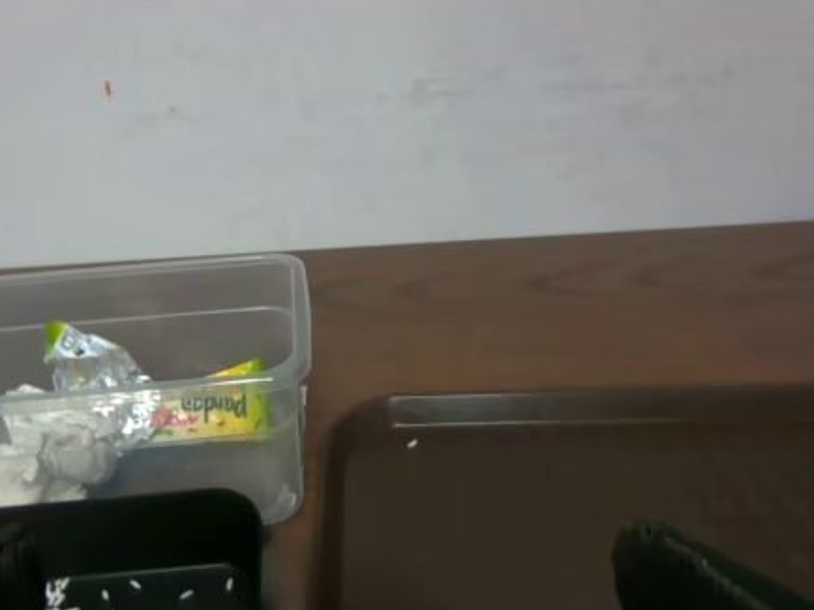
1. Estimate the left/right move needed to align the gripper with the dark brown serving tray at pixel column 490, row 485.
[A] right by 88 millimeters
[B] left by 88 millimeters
A
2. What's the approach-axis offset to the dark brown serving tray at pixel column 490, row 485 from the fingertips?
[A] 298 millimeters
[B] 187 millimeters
B
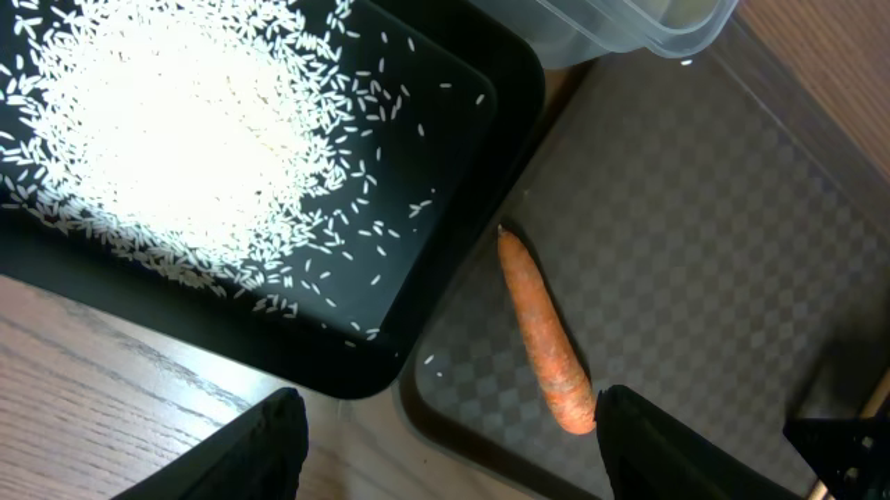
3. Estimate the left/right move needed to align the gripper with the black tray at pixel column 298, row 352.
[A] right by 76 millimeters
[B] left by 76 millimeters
B
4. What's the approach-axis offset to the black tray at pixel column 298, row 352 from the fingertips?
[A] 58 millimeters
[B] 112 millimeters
B
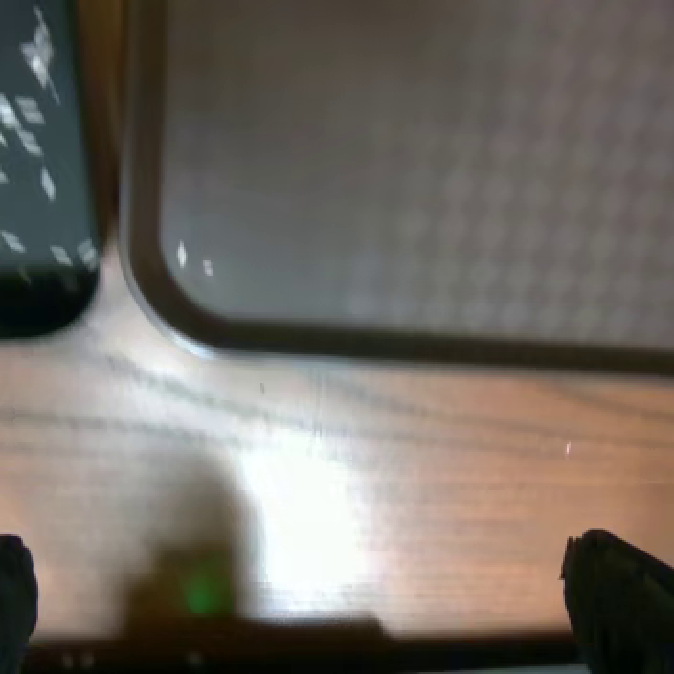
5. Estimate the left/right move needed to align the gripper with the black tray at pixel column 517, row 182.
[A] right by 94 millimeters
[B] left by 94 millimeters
A
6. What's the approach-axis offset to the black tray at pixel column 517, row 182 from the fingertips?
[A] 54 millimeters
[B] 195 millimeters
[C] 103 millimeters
B
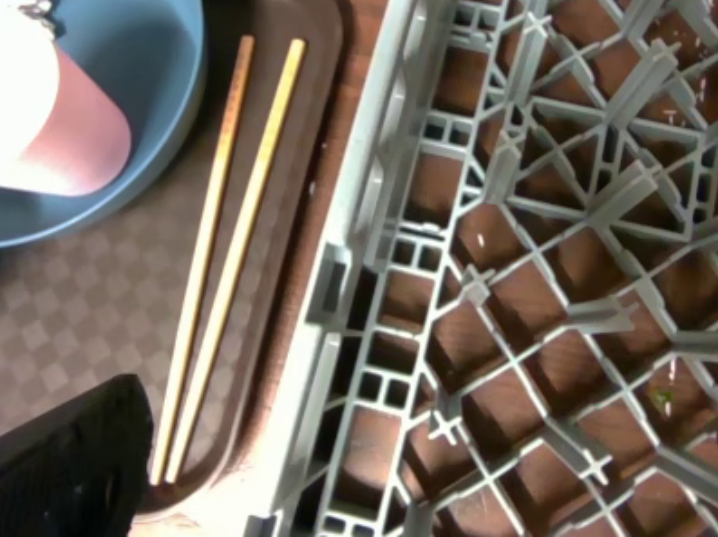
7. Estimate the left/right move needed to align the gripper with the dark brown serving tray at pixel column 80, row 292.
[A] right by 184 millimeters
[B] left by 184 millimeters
B
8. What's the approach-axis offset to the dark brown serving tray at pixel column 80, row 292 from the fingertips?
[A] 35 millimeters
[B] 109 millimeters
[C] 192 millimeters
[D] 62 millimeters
C
